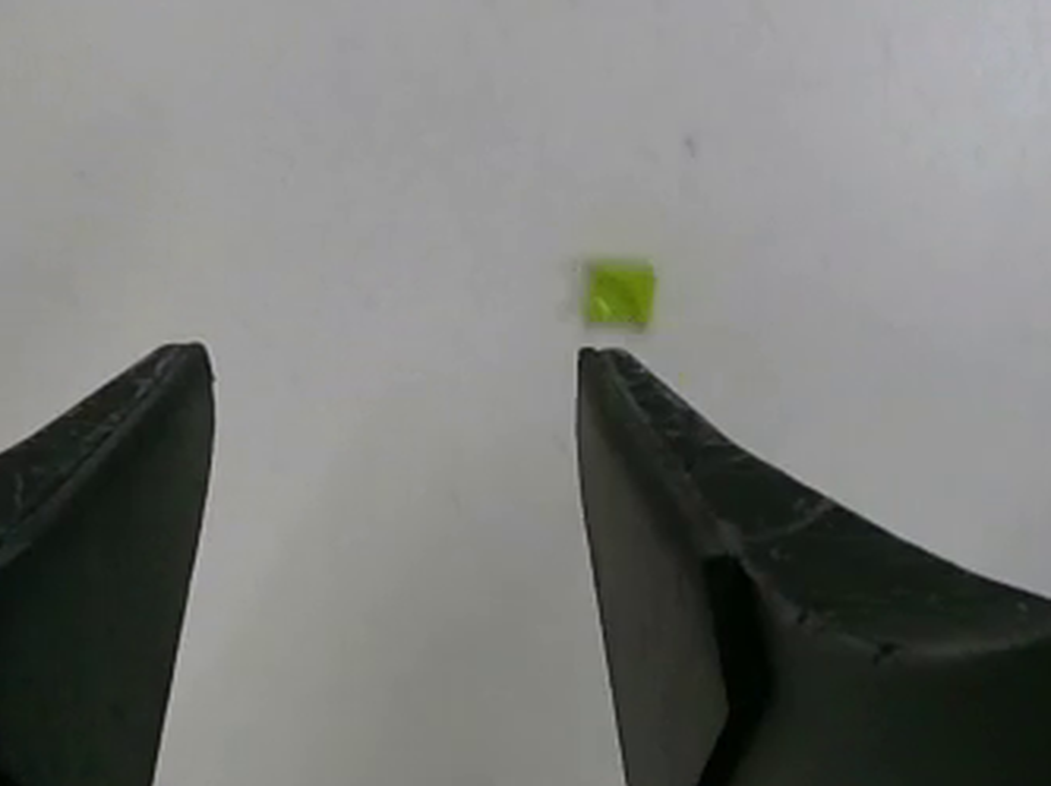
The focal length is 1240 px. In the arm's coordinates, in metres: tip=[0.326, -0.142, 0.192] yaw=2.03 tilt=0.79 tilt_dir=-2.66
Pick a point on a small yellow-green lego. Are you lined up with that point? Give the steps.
Small yellow-green lego: pixel (620, 282)
Going straight down, the gripper lands at: (430, 235)
Gap right in the picture: about 0.049 m
Gap up in the picture: about -0.012 m
Picture right, in the arm's axes = (cos(yaw), sin(yaw)) = (cos(2.03), sin(2.03)) = (-0.443, 0.896)
Picture up, in the arm's axes = (-sin(yaw), cos(yaw)) = (-0.896, -0.443)
Move = gap right * picture right + gap up * picture up = 0.049 * (-0.443, 0.896) + (-0.012) * (-0.896, -0.443) = (-0.011, 0.049) m
Goal = tip + move = (0.326, -0.142) + (-0.011, 0.049) = (0.315, -0.093) m
Distance to move = sqrt((-0.011)^2 + 0.049^2) = 0.050 m
Lined up (within 0.02 m)? 0.050 >= 0.02, so no
